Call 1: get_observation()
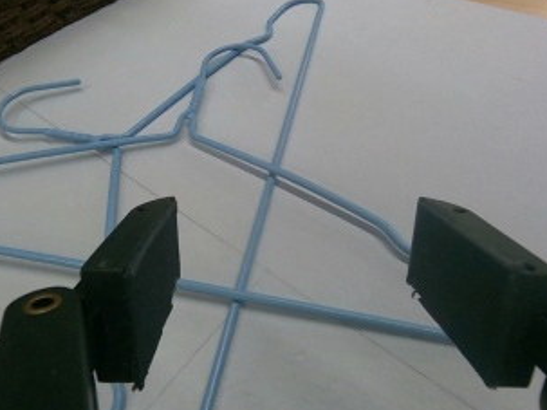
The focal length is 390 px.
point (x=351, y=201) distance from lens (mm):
207
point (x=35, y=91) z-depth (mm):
276
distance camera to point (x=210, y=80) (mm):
281
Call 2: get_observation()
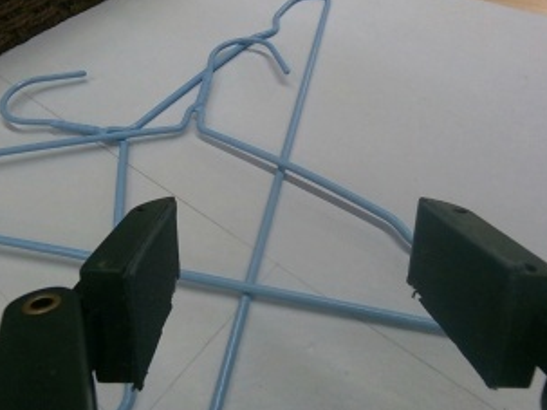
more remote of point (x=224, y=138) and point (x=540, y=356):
point (x=224, y=138)
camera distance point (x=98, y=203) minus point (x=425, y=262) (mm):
118
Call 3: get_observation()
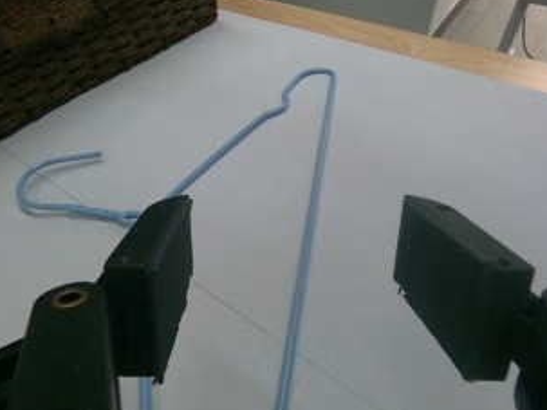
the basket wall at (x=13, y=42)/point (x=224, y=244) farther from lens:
basket wall at (x=13, y=42)
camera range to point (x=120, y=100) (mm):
338
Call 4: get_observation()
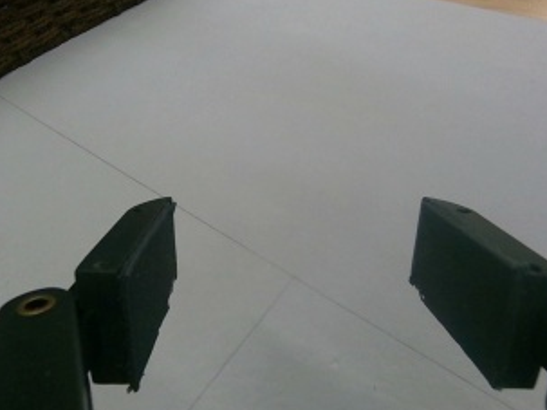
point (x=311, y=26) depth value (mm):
329
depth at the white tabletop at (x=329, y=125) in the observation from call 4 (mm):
247
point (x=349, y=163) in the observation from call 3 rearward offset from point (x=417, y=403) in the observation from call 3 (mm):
106
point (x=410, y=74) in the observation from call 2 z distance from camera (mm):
272
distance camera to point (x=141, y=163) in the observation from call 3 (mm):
282
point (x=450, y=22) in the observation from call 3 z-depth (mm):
1856
